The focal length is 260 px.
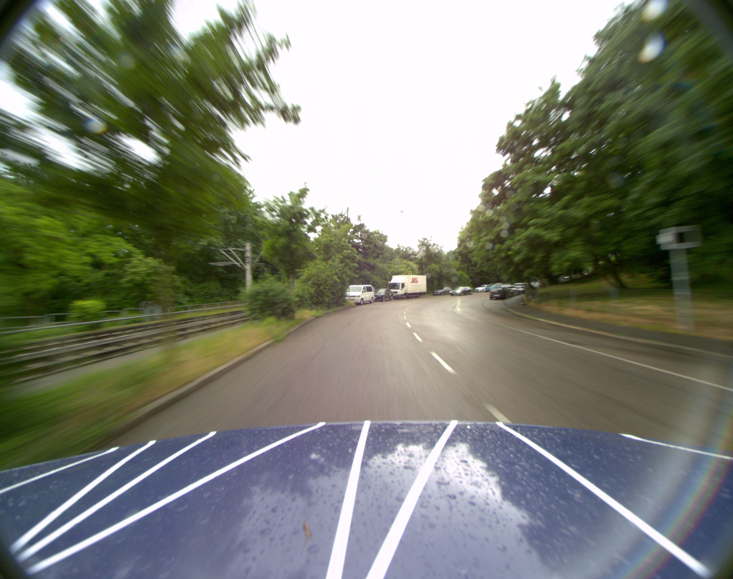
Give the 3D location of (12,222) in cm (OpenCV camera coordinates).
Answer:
(-2109, -416, 1525)

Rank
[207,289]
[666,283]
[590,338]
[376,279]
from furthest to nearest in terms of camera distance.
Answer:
[376,279], [207,289], [666,283], [590,338]

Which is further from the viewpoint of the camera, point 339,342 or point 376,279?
point 376,279

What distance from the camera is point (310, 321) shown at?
1287 centimetres

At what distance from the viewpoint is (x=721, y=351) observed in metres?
6.01

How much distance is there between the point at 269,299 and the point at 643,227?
15814mm

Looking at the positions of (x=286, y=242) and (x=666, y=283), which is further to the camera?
(x=666, y=283)

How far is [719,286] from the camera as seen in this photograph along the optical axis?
11670 millimetres

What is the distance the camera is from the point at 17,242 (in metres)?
15.9

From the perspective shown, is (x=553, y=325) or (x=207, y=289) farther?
(x=207, y=289)

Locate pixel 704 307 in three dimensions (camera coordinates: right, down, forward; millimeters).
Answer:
(11887, 533, 9091)

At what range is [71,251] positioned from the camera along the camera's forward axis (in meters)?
19.0

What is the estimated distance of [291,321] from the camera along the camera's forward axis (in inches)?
464

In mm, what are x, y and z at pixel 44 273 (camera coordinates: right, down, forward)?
(-20908, -1214, 16660)

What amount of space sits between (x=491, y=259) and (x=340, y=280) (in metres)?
12.6

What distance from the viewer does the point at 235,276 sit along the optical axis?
33.3 m

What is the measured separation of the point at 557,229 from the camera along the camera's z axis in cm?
1305

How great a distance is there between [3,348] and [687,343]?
41.9ft

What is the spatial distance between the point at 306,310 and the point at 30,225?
59.1 ft

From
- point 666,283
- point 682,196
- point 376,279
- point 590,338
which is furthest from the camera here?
point 376,279

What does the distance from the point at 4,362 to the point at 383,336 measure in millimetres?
7613

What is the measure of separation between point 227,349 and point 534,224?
14.6 m

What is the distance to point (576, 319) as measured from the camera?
38.9ft
